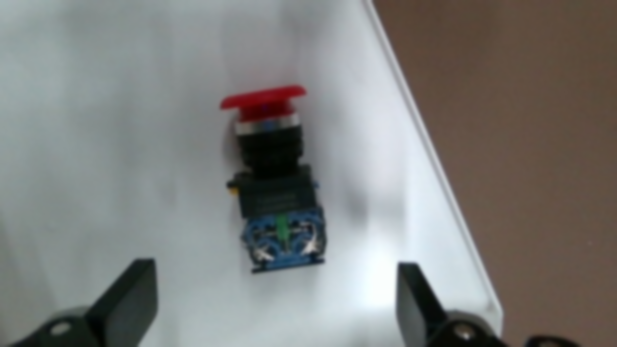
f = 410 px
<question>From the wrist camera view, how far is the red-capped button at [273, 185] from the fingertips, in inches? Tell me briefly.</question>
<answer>Estimated at 1.5 in.</answer>
